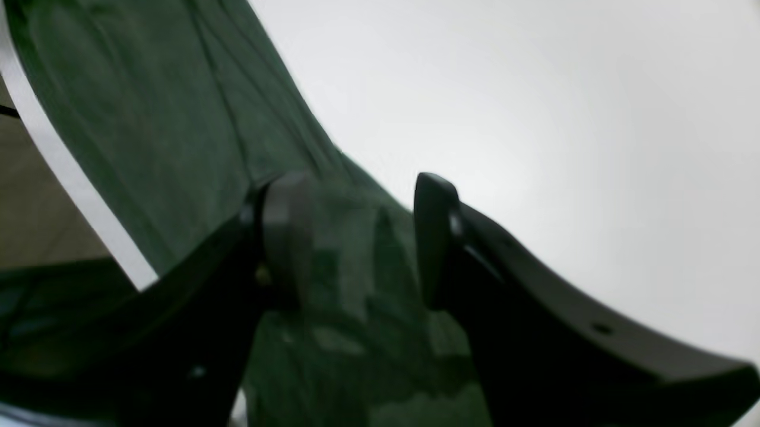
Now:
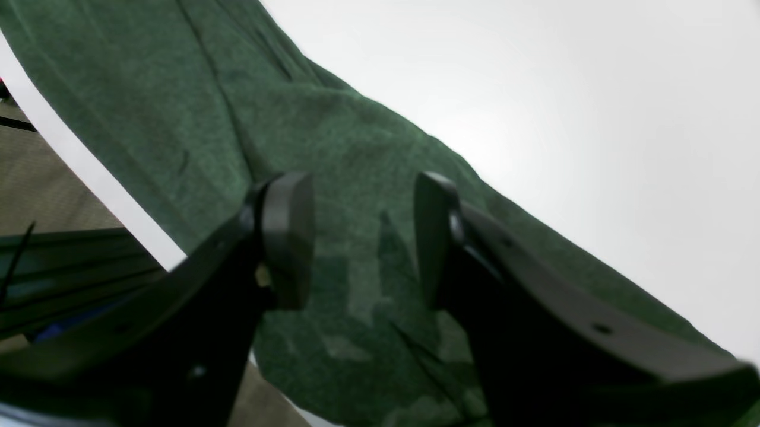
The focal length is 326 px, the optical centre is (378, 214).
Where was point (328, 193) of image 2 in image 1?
[339, 279]
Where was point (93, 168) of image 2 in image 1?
[106, 221]
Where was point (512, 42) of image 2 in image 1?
[536, 150]
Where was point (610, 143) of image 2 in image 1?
[623, 262]
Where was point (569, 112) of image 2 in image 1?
[586, 227]
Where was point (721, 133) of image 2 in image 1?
[734, 264]
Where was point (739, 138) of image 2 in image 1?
[751, 271]
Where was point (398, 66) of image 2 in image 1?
[422, 161]
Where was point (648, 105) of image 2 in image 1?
[664, 229]
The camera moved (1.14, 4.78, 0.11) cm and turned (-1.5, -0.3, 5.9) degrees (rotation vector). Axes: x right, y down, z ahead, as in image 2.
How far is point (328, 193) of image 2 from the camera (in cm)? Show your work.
Match in image 1: (339, 279)
Lens distortion: small
Without the rotation = (339, 279) rotated by (1.5, 0.3, -5.9) degrees = (347, 274)
Disparity in y = 274 − 193 = 81 px
Pixels from centre = 274 − 214 = 60 px
Depth = (focal length × move down − pixels from centre × move ahead) / disparity = (326 × 4.78 − 60 × 0.11) / 81 = (1558.28 − 6.6) / 81 = 1551.68 / 81 = 19.2 cm
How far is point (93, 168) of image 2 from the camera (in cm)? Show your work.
Match in image 1: (106, 221)
Lens distortion: small
Without the rotation = (106, 221) rotated by (1.5, 0.3, -5.9) degrees = (111, 240)
Disparity in y = 240 − 168 = 72 px
Pixels from centre = 240 − 214 = 26 px
Depth = (focal length × move down − pixels from centre × move ahead) / disparity = (326 × 4.78 − 26 × 0.11) / 72 = (1558.28 − 2.86) / 72 = 1555.42 / 72 = 21.6 cm
